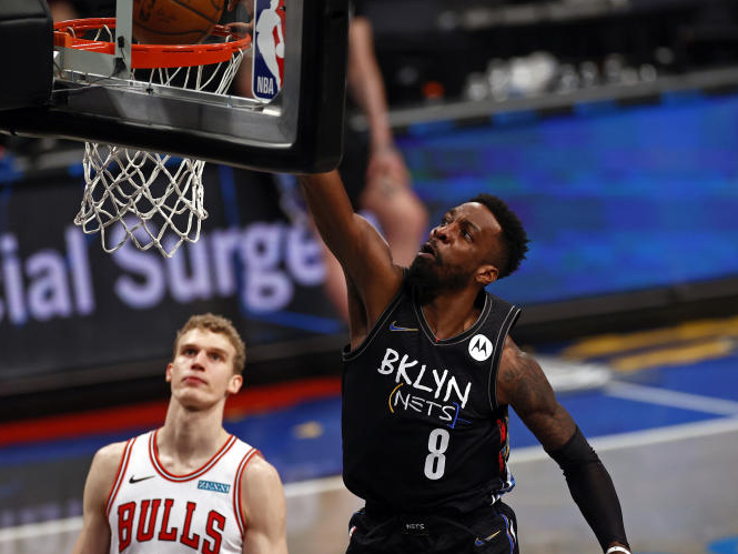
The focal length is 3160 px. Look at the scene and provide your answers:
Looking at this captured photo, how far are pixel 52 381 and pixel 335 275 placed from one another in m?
2.38

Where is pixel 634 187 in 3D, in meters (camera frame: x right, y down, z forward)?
(2.00, -0.68, 23.83)

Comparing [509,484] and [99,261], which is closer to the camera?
[509,484]

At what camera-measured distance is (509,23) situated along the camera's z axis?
27395mm

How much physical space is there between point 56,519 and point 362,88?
16.6 ft

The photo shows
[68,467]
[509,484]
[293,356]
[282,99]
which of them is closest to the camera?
[282,99]

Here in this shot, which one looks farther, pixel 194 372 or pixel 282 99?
pixel 194 372

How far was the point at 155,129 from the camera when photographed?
8180 millimetres

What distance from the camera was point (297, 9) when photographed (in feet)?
25.1

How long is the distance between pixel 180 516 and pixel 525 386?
1.32 m

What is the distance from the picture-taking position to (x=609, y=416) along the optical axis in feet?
66.9

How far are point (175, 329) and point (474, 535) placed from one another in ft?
37.6

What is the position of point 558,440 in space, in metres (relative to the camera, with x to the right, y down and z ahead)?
(0.60, 0.52, 10.01)

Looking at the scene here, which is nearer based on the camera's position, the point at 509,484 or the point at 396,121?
the point at 509,484

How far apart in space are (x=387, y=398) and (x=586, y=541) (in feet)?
22.1

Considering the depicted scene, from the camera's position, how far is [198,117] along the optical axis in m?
8.11

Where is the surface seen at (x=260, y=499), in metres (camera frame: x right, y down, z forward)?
(-0.36, 0.74, 10.52)

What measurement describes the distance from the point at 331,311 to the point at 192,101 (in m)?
14.0

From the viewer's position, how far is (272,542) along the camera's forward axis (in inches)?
412

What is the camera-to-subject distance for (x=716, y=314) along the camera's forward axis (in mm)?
24776

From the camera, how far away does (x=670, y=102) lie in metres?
24.0

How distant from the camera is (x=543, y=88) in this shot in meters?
24.5

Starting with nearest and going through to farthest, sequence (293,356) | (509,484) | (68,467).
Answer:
(509,484)
(68,467)
(293,356)
